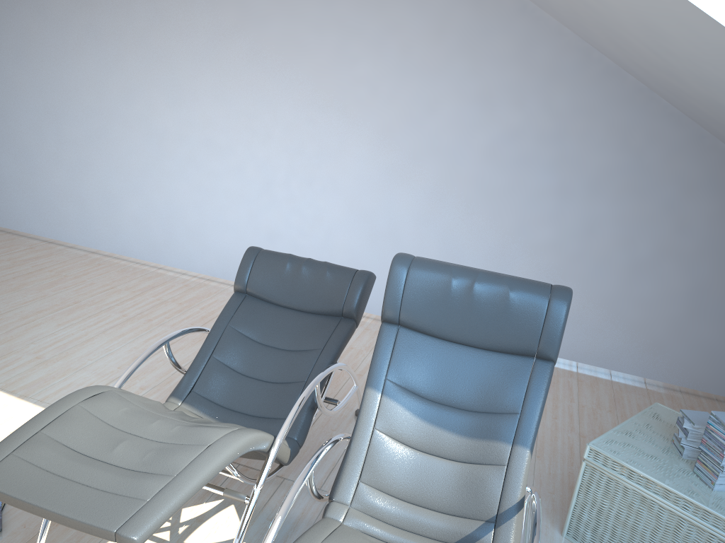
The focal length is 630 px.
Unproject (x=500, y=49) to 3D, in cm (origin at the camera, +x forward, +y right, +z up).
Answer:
(447, 98, 158)

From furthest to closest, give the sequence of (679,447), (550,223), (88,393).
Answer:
(550,223)
(679,447)
(88,393)

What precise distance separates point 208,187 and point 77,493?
3.90 metres

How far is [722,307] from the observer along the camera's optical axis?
4.45 m

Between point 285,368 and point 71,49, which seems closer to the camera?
point 285,368

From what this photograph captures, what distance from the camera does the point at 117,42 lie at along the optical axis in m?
5.37

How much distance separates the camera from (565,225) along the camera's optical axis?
4635 mm

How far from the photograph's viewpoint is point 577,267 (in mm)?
4686

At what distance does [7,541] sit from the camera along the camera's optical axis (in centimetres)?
252

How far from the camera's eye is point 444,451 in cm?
241

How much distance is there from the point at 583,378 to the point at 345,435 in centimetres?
277

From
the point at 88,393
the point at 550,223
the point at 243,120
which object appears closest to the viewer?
the point at 88,393

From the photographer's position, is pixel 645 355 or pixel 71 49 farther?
pixel 71 49

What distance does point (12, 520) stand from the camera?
263cm

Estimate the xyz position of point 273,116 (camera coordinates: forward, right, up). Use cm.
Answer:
(511, -72, 126)

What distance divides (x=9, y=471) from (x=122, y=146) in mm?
4244

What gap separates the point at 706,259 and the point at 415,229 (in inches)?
82.3

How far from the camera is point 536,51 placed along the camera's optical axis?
14.4ft

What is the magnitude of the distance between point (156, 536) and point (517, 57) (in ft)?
12.3

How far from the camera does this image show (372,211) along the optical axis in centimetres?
506

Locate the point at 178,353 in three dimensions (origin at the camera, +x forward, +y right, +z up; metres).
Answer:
(4.25, -1.25, -0.55)

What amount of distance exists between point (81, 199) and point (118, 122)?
87 cm

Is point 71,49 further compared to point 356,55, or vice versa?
point 71,49
